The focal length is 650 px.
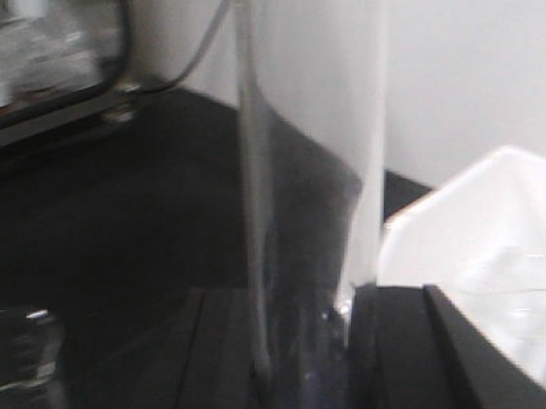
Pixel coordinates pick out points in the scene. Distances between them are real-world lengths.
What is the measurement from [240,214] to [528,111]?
35.5cm

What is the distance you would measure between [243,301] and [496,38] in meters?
0.634

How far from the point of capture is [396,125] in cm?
79.7

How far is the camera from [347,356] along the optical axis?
97 mm

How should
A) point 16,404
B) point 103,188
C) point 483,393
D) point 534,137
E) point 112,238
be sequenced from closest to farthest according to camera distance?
point 483,393 → point 16,404 → point 534,137 → point 112,238 → point 103,188

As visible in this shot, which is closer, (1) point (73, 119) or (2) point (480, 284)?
(2) point (480, 284)

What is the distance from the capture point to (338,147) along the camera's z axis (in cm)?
8.5

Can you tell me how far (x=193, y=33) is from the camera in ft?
3.327

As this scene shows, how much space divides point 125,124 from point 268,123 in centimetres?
97.7

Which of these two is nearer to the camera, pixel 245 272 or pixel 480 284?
pixel 480 284

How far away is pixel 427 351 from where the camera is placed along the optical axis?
9.2cm

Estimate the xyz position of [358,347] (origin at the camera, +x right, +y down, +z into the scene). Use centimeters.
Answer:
(1.2, 2.1, 9.5)

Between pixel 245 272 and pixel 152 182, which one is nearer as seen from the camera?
pixel 245 272

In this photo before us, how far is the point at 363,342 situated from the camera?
9.5 cm

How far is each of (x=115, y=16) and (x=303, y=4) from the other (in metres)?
0.893

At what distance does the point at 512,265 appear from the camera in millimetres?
639

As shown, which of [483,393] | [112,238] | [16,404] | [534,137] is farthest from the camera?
[112,238]

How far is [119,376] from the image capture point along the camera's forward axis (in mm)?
575

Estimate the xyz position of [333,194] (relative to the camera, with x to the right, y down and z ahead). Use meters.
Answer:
(0.008, -0.001, 0.087)

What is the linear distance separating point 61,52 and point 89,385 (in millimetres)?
495

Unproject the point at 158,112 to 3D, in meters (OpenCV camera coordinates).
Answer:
(-0.186, -0.150, 1.074)

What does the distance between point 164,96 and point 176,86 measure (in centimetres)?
2.7

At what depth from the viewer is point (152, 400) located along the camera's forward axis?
85 mm
